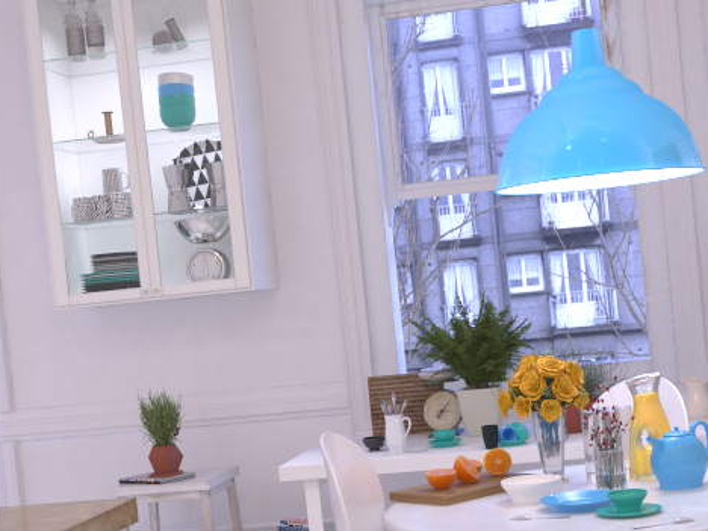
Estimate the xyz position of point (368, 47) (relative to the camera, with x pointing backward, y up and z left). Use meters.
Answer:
(-5.58, 0.89, -0.06)

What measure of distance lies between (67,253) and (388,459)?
1677mm

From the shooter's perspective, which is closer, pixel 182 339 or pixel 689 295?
pixel 689 295

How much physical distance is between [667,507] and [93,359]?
10.9ft

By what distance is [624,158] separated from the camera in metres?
3.35

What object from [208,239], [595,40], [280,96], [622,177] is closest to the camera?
[595,40]

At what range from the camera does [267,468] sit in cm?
559

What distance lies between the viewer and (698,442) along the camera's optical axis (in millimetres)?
3194

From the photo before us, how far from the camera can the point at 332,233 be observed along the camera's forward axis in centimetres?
552

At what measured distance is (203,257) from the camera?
524 centimetres

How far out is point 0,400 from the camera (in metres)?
5.81

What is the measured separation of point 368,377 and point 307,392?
1.48 feet

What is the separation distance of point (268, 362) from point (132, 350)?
0.60 m

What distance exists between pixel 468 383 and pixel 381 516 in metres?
1.53

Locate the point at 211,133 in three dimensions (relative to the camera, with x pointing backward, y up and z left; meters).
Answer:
(-5.23, 0.50, 0.55)

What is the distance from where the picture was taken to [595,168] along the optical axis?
335 cm

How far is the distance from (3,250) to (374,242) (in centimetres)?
161

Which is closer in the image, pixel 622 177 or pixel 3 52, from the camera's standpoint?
pixel 622 177

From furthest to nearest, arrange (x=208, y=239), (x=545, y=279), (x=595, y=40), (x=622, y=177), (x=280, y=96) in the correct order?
1. (x=545, y=279)
2. (x=280, y=96)
3. (x=208, y=239)
4. (x=622, y=177)
5. (x=595, y=40)

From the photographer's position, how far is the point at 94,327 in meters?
5.74

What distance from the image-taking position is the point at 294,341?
5572mm

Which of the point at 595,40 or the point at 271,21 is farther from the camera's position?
the point at 271,21

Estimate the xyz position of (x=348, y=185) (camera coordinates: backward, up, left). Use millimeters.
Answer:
(-5529, 326, 21)
